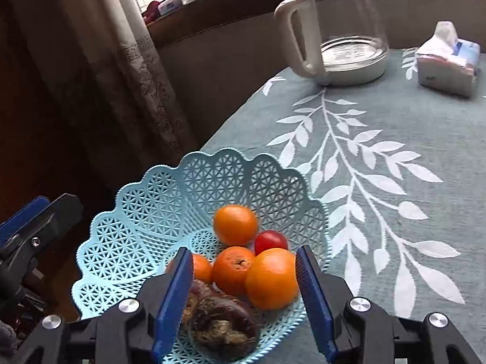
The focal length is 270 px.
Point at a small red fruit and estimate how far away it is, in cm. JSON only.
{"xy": [271, 240], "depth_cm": 20.7}
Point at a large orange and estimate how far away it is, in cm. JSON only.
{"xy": [273, 278], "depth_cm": 16.4}
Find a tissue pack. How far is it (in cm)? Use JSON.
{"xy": [449, 67], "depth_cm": 27.6}
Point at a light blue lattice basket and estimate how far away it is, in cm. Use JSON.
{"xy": [154, 209], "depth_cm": 27.9}
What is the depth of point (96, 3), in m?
0.746
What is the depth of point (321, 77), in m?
0.414
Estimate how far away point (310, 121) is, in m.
0.352
